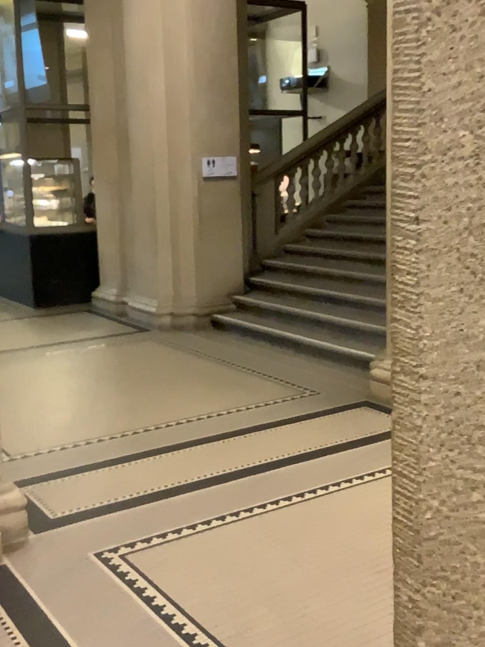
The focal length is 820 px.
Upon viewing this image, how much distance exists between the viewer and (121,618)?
10.1 ft

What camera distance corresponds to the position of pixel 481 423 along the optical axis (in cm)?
37

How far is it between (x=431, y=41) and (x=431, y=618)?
0.91ft

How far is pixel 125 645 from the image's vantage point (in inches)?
114

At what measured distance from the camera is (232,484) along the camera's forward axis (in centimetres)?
433

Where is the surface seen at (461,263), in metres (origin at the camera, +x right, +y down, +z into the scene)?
(0.10, -0.03, 0.37)

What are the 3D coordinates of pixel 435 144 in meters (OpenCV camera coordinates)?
(0.09, -0.08, 0.37)

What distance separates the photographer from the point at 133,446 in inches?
191

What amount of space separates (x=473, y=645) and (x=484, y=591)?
31mm

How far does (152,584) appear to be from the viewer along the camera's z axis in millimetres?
3322

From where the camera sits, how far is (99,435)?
16.5 feet

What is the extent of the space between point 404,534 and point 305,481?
400cm

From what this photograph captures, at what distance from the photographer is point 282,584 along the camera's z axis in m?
3.30

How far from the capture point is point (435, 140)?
1.21 feet

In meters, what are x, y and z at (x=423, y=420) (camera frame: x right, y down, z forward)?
(0.09, 0.05, 0.40)
